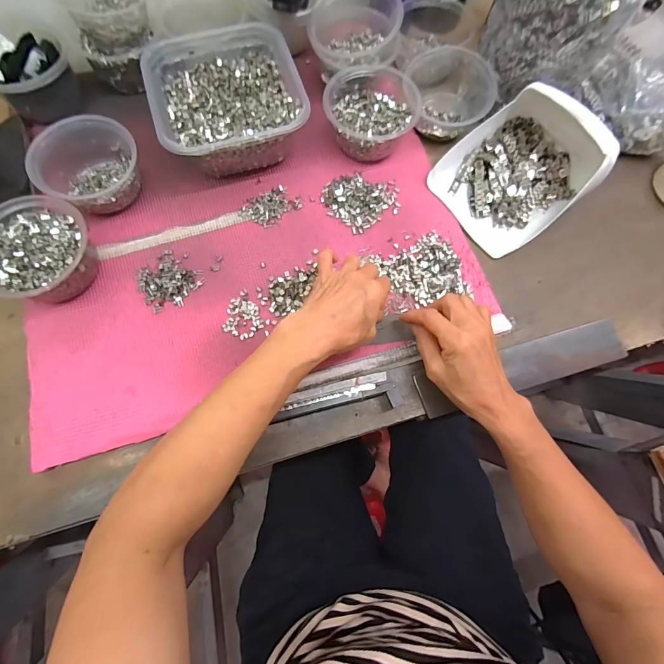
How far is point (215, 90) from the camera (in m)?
0.41
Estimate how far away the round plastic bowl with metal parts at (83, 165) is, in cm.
42.2
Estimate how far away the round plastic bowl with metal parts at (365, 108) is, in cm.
46.0
